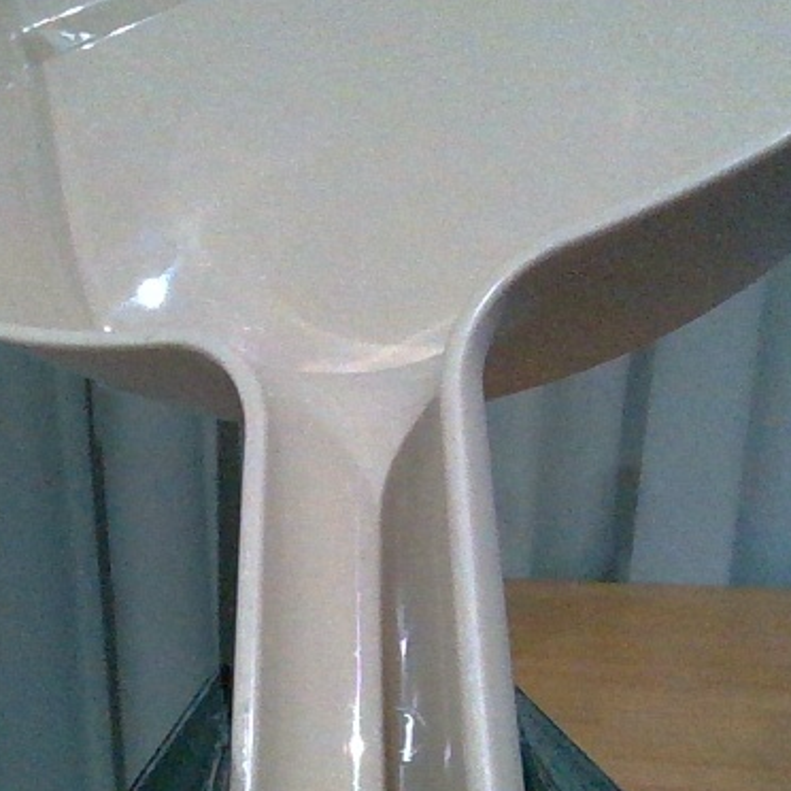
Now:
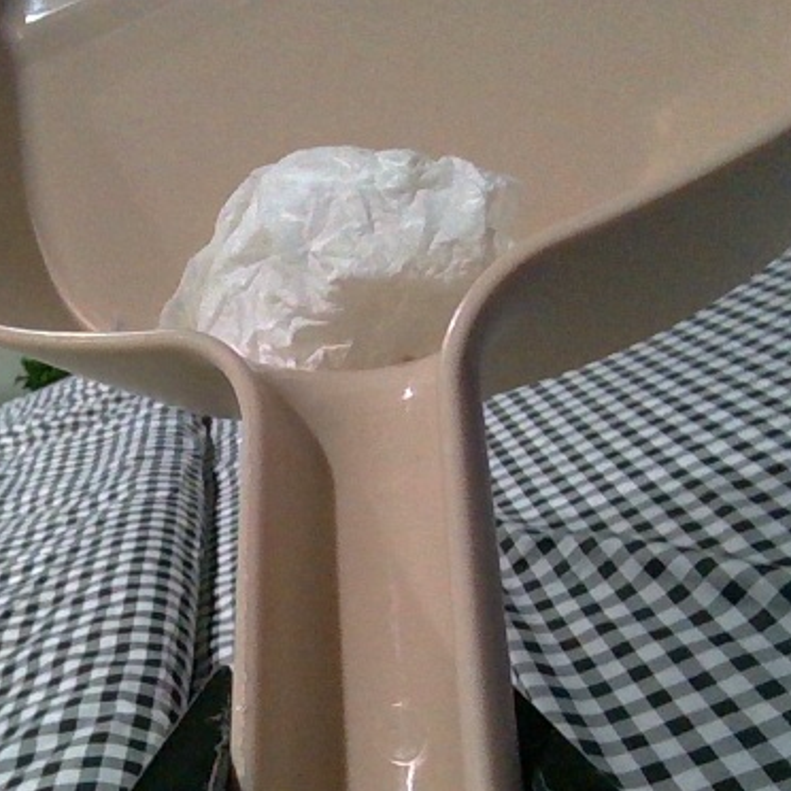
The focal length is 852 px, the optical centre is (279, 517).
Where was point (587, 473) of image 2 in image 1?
hidden
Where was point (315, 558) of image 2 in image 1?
moved
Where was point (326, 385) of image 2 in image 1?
moved
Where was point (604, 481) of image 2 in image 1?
hidden
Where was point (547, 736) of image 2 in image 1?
on the gripper
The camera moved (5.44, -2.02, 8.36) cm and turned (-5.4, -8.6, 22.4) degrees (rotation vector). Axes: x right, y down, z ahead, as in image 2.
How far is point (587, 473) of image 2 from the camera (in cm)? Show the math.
Match in image 1: hidden, so can't triangulate
Depth ≈ 61.6 cm
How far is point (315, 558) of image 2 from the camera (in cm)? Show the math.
Match in image 1: it moved, so can't triangulate
Depth ≈ 10.1 cm
